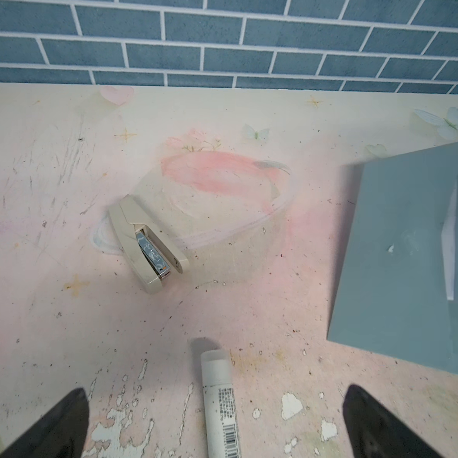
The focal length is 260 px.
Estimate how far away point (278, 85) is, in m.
0.498
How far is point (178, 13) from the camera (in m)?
0.391
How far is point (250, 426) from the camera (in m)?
0.223
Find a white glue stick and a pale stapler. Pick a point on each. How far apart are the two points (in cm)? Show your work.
White glue stick: pixel (222, 429), depth ≈ 19.9 cm
Pale stapler: pixel (150, 249), depth ≈ 26.5 cm
Gap across the image ≈ 14.7 cm
Depth gap = 26.5 - 19.9 = 6.6 cm
Total distance = sqrt(gap across the image^2 + depth gap^2) = sqrt(14.7^2 + 6.6^2) = 16.1 cm
